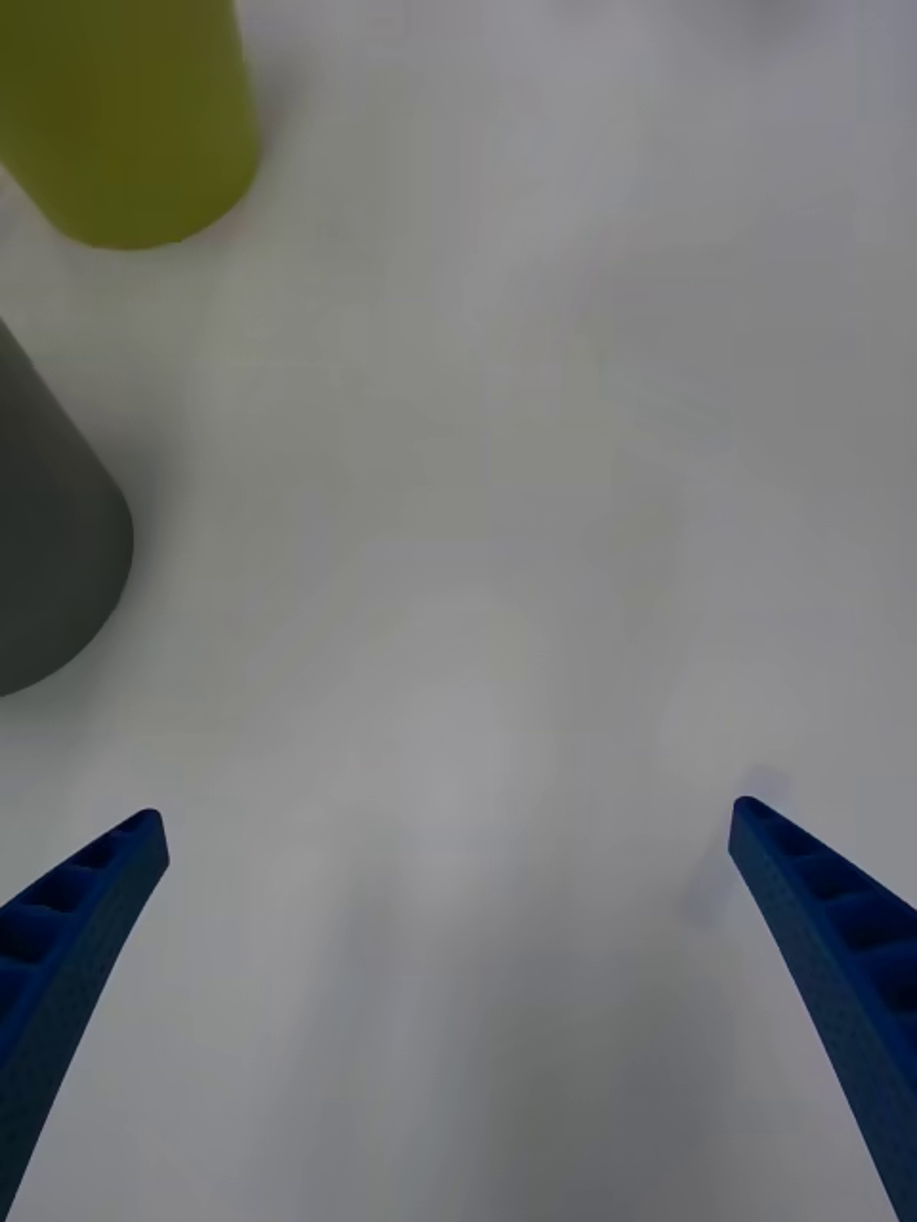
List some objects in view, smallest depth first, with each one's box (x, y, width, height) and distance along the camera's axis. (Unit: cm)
- dark gray cup: [0, 323, 134, 372], 33.8 cm
- yellow-green cup: [0, 0, 258, 248], 40.0 cm

